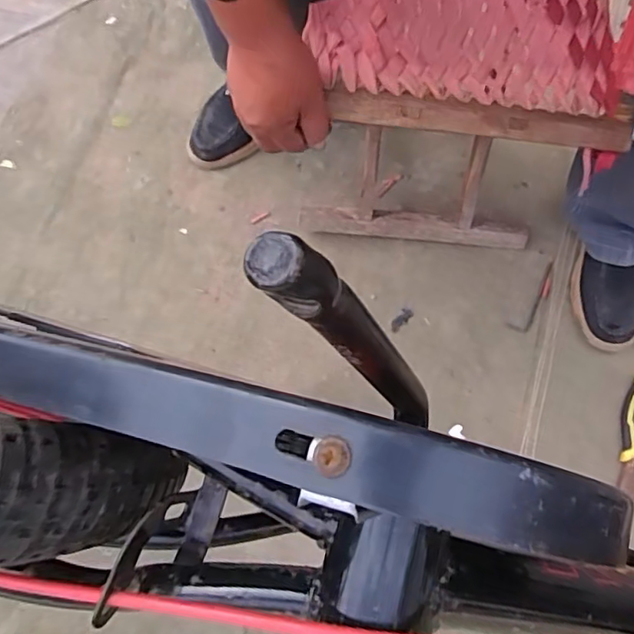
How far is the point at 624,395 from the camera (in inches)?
28.46

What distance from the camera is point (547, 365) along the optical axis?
741 millimetres

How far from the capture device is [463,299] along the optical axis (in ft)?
2.53

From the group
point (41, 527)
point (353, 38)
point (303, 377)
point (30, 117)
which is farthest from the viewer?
point (30, 117)

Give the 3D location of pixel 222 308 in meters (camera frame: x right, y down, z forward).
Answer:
(-0.131, -0.013, 0.799)

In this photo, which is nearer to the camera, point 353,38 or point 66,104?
point 353,38

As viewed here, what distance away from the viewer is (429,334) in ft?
2.50

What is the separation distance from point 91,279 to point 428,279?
482mm

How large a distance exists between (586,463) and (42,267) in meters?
0.78

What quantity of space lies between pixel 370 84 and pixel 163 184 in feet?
1.48

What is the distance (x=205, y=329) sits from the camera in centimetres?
79.7

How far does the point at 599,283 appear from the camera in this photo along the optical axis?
72.1cm

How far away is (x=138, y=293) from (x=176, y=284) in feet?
0.18

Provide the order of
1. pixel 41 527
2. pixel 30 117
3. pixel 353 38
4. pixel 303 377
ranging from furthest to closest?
1. pixel 30 117
2. pixel 303 377
3. pixel 353 38
4. pixel 41 527

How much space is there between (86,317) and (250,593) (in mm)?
668

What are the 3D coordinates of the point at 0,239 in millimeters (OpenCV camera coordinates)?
(-466, -117, 855)

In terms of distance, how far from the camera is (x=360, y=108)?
50.8 centimetres

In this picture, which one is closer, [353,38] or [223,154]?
[353,38]

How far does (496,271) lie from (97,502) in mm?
657

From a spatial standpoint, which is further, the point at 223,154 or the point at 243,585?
the point at 223,154

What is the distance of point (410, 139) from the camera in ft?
2.75

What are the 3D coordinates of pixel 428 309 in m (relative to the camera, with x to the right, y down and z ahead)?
(0.154, -0.012, 0.774)

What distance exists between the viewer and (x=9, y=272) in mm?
838
